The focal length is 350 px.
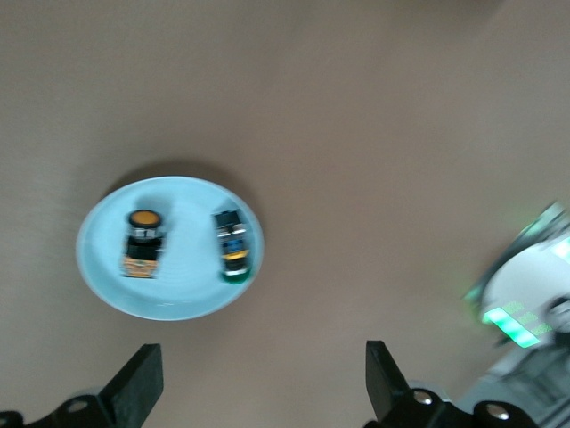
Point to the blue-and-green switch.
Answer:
(233, 246)

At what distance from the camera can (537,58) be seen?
386 mm

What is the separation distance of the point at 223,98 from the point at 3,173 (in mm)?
207

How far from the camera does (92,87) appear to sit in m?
0.291

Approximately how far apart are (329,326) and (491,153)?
1.063 feet

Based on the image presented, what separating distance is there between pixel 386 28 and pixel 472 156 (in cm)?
20.0

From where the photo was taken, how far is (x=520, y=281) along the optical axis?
52.6cm

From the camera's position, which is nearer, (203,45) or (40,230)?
(203,45)

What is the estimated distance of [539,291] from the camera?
1.655 ft

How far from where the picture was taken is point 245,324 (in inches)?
18.52

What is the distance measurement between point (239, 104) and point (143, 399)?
265 mm

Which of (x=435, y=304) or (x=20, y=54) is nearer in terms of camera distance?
(x=20, y=54)

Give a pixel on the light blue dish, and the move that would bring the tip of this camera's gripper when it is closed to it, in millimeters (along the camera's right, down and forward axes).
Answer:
(168,248), offset (-122, -28, 218)

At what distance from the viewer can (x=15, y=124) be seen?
0.950ft

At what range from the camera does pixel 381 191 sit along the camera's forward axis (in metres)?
0.421

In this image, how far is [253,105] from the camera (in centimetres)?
33.2

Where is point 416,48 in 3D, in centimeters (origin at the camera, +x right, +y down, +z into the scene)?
(13.0, -17.1, 34.6)

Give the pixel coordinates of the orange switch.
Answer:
(143, 240)

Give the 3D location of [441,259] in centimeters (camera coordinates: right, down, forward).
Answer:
(22.7, 6.2, 50.9)
